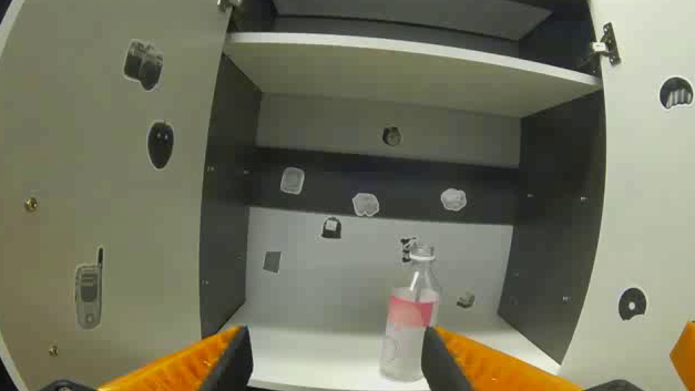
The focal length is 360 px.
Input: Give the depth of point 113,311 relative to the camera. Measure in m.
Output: Looks like 0.193 metres.
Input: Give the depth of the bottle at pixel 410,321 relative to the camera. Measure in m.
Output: Looks like 0.353 metres.
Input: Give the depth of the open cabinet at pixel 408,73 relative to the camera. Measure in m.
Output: Looks like 0.425 metres.
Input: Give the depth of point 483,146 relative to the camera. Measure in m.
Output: Looks like 0.592 metres.
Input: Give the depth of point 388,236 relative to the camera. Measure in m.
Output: Looks like 0.596 metres.
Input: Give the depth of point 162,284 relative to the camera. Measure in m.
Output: Looks like 0.268 metres.
